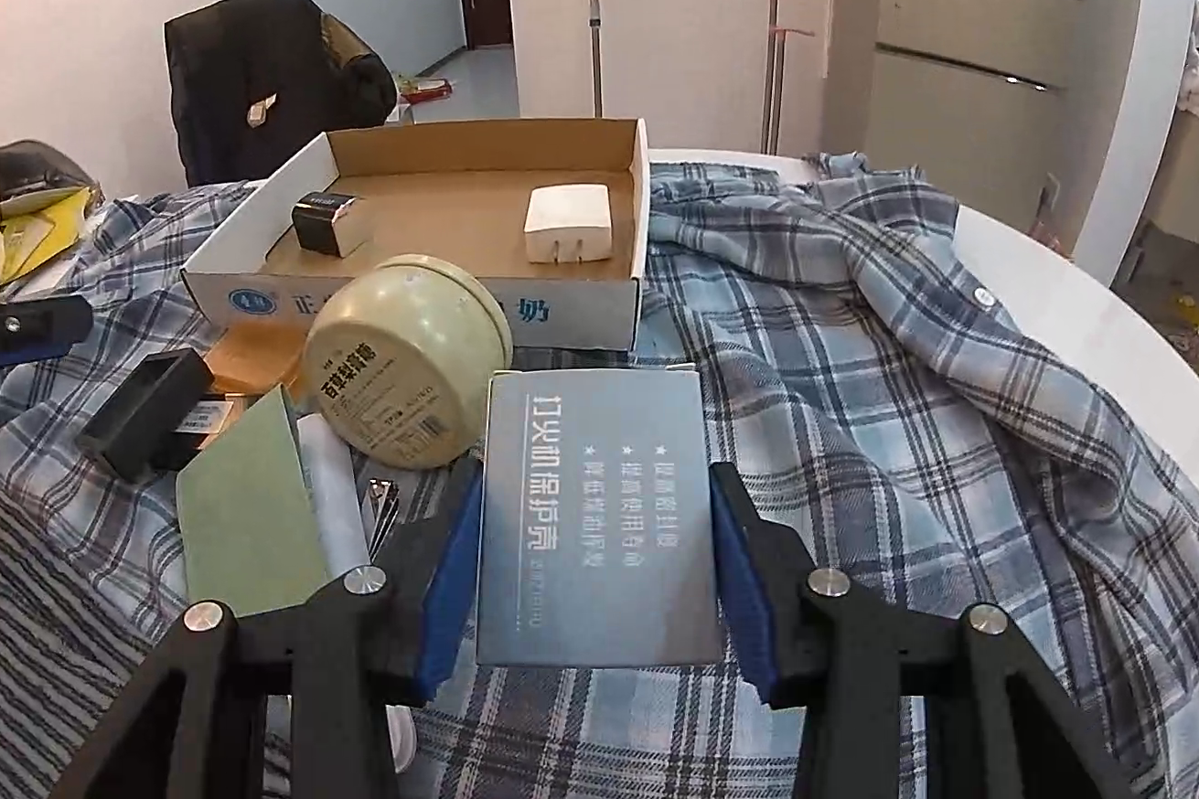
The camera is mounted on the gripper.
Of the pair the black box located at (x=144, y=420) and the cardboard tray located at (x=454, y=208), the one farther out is the cardboard tray.
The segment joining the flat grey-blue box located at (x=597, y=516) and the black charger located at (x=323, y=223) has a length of 26.5 centimeters.
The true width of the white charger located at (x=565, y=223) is 4.6 centimeters.
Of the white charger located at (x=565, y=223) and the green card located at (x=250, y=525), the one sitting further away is the white charger.
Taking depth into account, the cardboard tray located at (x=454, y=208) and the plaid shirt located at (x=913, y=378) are 28.1 centimeters apart.
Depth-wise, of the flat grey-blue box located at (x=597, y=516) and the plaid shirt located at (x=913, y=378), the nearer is the flat grey-blue box.
